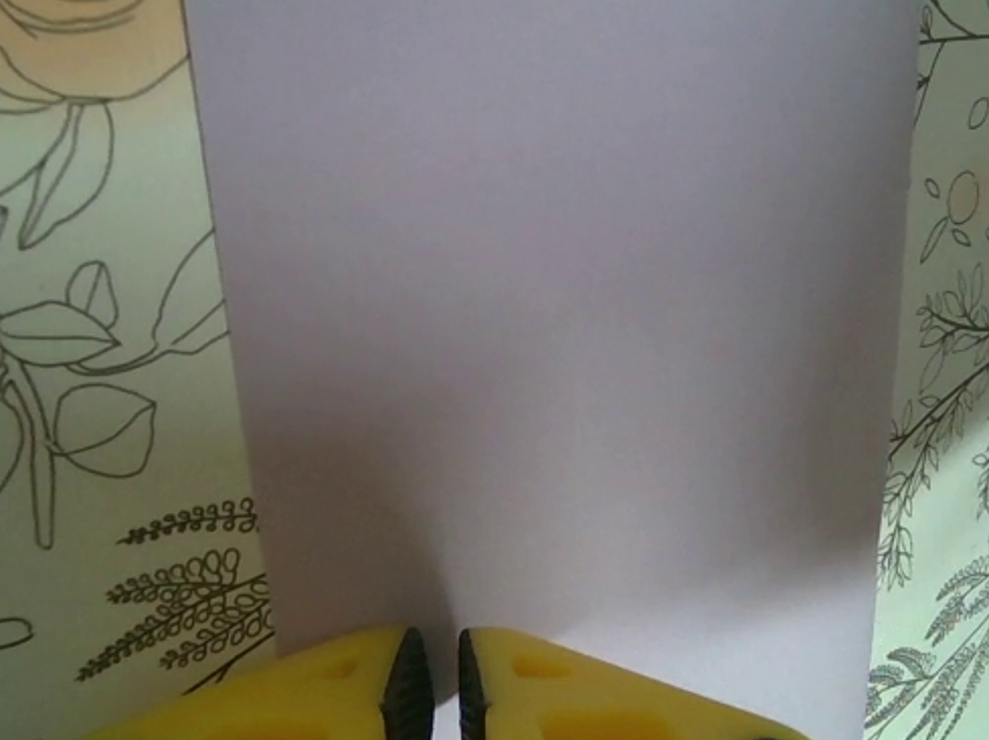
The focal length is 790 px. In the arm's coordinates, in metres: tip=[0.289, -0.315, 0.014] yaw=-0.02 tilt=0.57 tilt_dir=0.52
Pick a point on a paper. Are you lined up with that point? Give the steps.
Paper: at (555, 251)
Where the gripper would land: (433, 660)
Gap right in the image ≈ 0.017 m
Gap up in the image ≈ 0.048 m
Image right, in the arm's axes = (cos(yaw), sin(yaw)) = (cos(-0.02), sin(-0.02)) = (1.000, -0.020)
Image up, in the arm's axes = (-sin(yaw), cos(yaw)) = (0.020, 1.000)
Move = gap right × image right + gap up × image up = 0.017 × (1.000, -0.020) + 0.048 × (0.020, 1.000) = (0.018, 0.048) m
Goal = tip + move = (0.289, -0.315) + (0.018, 0.048) = (0.307, -0.267) m
Distance to move = √(0.018² + 0.048²) = 0.051 m
Lined up (within 0.02 m)? 0.051 ≥ 0.02, so no
